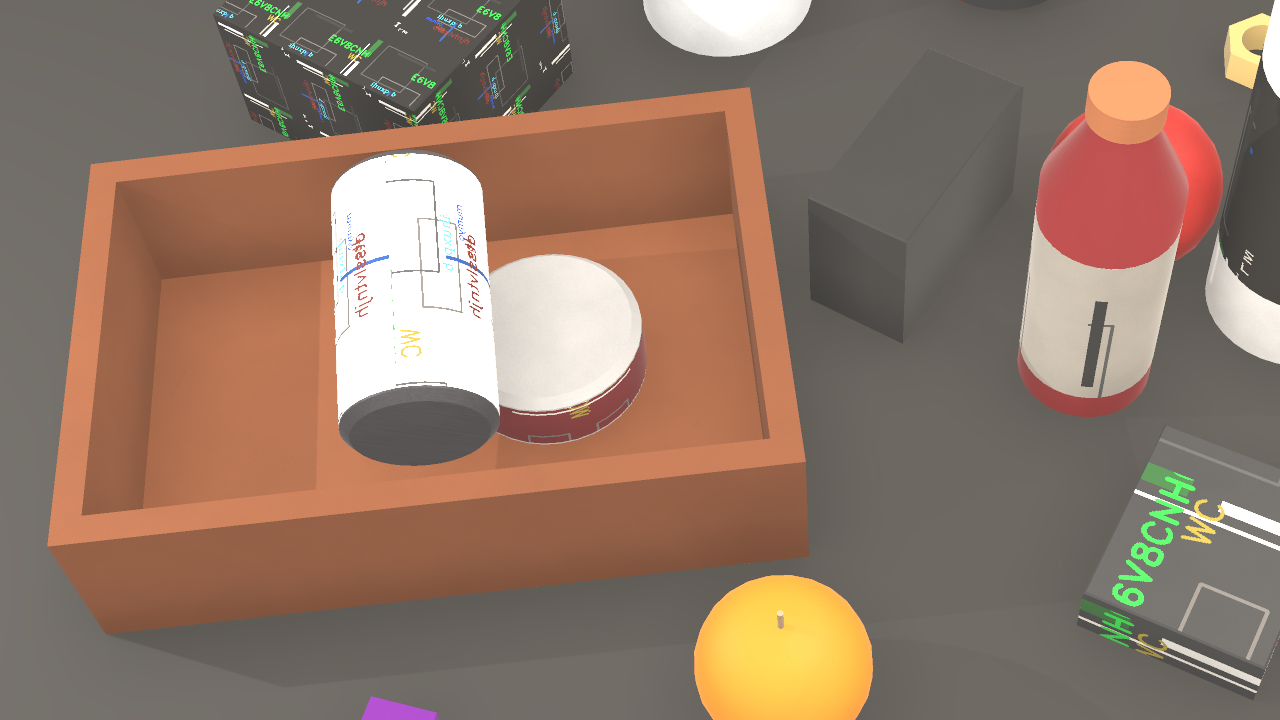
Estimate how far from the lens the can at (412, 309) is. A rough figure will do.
~79 centimeters

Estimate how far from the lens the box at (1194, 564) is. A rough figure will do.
~77 centimeters

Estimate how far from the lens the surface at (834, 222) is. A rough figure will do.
~84 centimeters

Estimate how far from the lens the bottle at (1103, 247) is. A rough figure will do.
~76 centimeters

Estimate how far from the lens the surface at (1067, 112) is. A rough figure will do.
~95 centimeters

